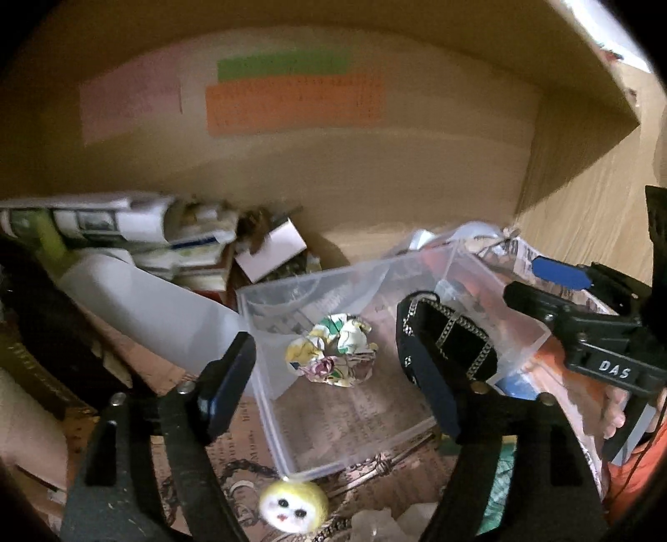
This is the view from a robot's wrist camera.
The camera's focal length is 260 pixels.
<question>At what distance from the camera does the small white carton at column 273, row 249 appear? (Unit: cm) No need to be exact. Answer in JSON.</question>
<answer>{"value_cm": 26}</answer>
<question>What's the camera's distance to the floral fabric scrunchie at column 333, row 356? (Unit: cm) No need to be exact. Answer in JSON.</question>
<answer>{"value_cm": 22}</answer>
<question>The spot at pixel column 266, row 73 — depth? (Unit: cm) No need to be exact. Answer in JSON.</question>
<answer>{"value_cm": 21}</answer>
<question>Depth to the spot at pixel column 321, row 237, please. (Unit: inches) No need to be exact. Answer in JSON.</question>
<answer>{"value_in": 14}</answer>
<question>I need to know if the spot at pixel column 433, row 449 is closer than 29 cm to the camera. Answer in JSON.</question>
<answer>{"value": true}</answer>
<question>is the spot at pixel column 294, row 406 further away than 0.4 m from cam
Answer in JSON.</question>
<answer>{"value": false}</answer>
